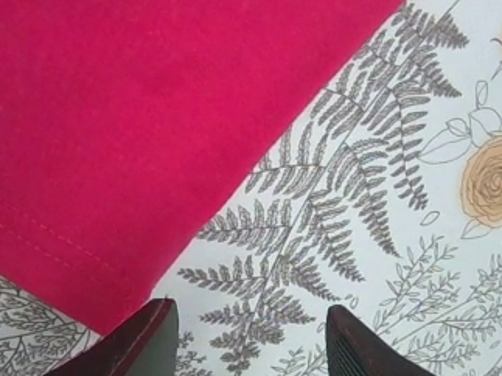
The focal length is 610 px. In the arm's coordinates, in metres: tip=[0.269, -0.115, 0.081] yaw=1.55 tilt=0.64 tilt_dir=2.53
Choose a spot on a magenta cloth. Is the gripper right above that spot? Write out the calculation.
Magenta cloth: at (52, 56)
Going straight down, the gripper lands at: (175, 233)
Gap right in the picture ≈ -0.033 m
Gap up in the picture ≈ 0.058 m
Picture right, in the arm's axes = (cos(yaw), sin(yaw)) = (cos(1.55), sin(1.55)) = (0.021, 1.000)
Picture up, in the arm's axes = (-sin(yaw), cos(yaw)) = (-1.000, 0.021)
Move = gap right × picture right + gap up × picture up = -0.033 × (0.021, 1.000) + 0.058 × (-1.000, 0.021) = (-0.059, -0.032) m
Target = tip + move = (0.269, -0.115) + (-0.059, -0.032) = (0.210, -0.147) m
Distance to move = √((-0.059)² + (-0.032)²) = 0.067 m
Lined up (within 0.02 m)? 0.067 ≥ 0.02, so no
